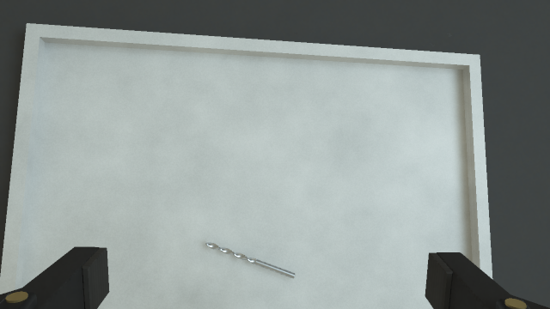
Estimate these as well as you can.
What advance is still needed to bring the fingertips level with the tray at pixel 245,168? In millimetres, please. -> 131 mm
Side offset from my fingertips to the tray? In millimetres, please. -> left by 15 mm
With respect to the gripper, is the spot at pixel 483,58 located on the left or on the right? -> right
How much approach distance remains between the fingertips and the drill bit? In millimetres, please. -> 112 mm
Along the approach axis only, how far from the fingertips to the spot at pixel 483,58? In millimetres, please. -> 181 mm
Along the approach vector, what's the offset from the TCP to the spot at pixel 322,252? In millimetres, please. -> 121 mm
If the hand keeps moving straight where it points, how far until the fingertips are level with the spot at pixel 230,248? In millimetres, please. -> 115 mm
